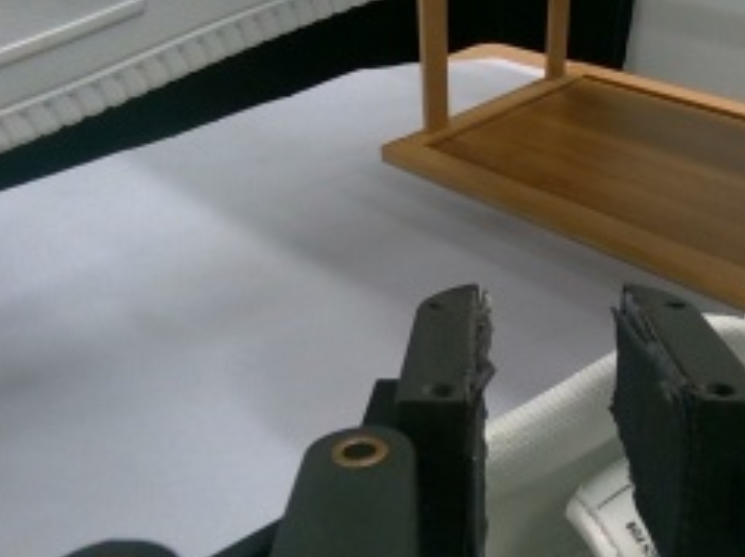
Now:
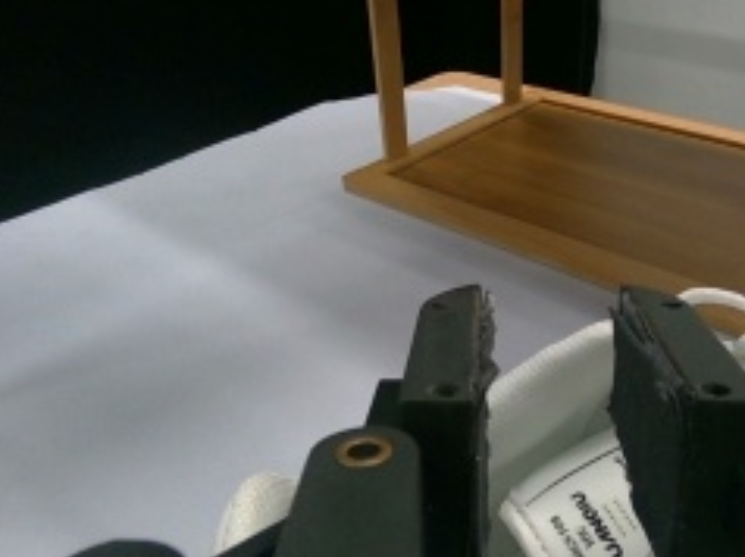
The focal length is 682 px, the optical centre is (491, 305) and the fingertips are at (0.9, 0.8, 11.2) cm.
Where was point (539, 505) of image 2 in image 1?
[613, 509]
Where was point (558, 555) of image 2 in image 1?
out of view
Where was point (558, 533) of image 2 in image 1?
[635, 540]
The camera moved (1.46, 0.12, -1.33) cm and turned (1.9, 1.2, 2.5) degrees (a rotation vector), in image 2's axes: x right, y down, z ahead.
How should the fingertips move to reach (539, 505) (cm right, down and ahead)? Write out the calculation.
Match in image 1: (613, 509)
Lens distortion: small
Without the rotation = (613, 509) rotated by (-1.9, -1.2, -2.5) degrees = (609, 528)
Disparity in x = 609 - 539 = 70 px
Pixels from centre = 609 - 491 = 118 px
Depth = (focal length * move right - pixels from centre * move ahead) / disparity = (682 * 1.46 - 118 * (-1.33)) / 70 = (995.72 - (-156.94)) / 70 = 1152.66 / 70 = 16.5 cm
Right of the camera = (x - centre x) * depth / focal length = (539 - 491) * 16.5 / 682 = 1.2 cm
Down from the camera = (y - centre y) * depth / focal length = (505 - 305) * 16.5 / 682 = 4.8 cm
Offset = (right, down, depth) - fingertips = (1.2, 4.8, 16.5) - (0.9, 0.8, 11.2) = (0.3, 4.0, 5.3) cm
Would closing now pinch that exact spot? no
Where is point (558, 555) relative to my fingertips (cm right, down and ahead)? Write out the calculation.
Match in image 1: out of view, so can't triangulate
Depth by eye ~ 15.8 cm
Right of the camera = (x - centre x) * depth / focal length = (558 - 491) * 15.8 / 682 = 1.6 cm
Down from the camera = (y - centre y) * depth / focal length = (555 - 305) * 15.8 / 682 = 5.8 cm
Offset = (right, down, depth) - fingertips = (1.6, 5.8, 15.8) - (0.9, 0.8, 11.2) = (0.7, 5.0, 4.6) cm
Would closing now pinch that exact spot? no
